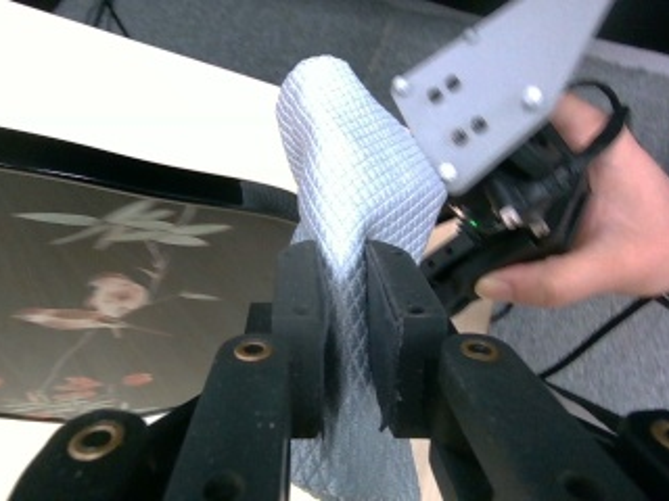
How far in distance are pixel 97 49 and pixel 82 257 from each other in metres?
0.374

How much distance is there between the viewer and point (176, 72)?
416 millimetres

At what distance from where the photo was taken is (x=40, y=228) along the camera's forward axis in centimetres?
12.1

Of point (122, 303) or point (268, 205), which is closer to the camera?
point (268, 205)

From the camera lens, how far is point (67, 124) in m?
0.383

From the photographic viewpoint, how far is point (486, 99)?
0.510ft

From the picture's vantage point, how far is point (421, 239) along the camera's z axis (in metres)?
0.130

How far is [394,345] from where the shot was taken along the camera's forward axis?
0.252 ft

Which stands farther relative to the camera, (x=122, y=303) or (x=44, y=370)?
(x=44, y=370)

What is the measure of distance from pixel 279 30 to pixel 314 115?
148.3cm

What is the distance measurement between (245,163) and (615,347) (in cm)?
102.7

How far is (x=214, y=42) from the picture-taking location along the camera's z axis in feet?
4.538

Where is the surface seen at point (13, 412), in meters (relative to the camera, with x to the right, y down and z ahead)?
(-0.168, 0.085, 0.223)

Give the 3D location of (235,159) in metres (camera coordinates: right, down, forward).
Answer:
(-0.086, -0.079, 0.386)

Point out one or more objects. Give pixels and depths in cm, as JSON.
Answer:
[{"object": "cloth", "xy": [356, 176], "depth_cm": 10.4}]

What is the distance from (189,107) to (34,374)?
279 millimetres

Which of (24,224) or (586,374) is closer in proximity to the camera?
(24,224)

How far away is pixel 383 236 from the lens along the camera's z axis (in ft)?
0.365
